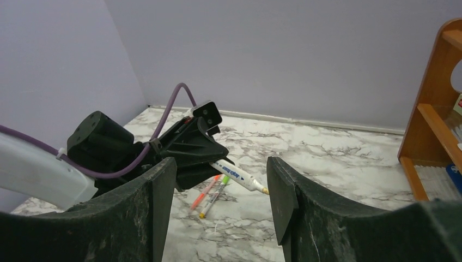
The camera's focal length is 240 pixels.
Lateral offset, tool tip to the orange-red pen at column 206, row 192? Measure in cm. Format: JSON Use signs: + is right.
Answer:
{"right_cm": -5.4}
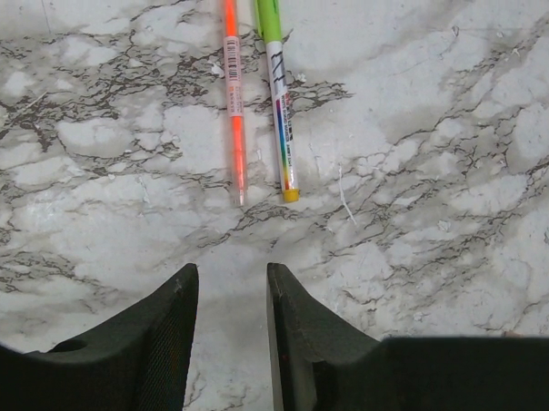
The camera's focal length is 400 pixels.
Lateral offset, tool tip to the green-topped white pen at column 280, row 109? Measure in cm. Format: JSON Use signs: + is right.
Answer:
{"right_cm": 2.6}
